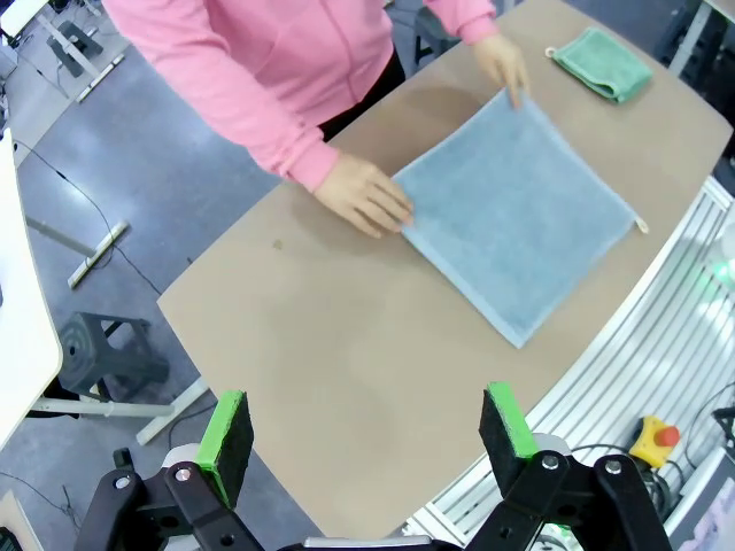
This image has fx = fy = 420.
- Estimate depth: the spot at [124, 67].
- Maybe 241.7 cm.
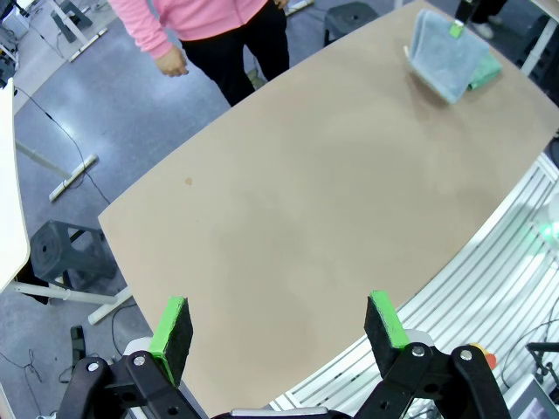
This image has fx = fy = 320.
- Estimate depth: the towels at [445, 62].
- Maybe 56.4 cm.
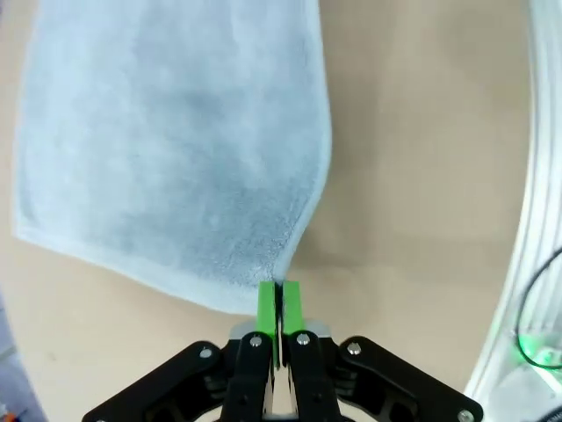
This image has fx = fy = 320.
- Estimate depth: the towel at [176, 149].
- Maybe 21.8 cm.
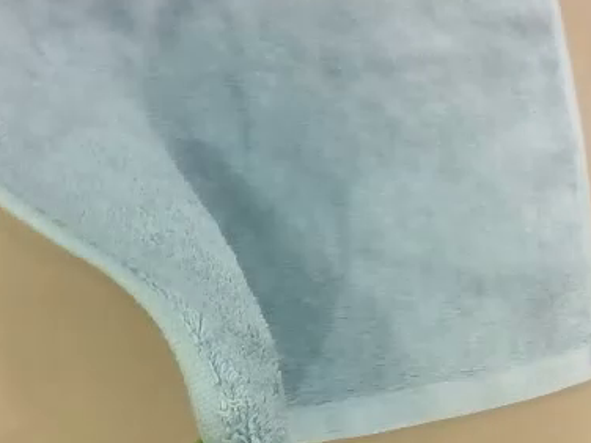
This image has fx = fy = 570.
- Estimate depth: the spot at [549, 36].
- Maybe 26.7 cm.
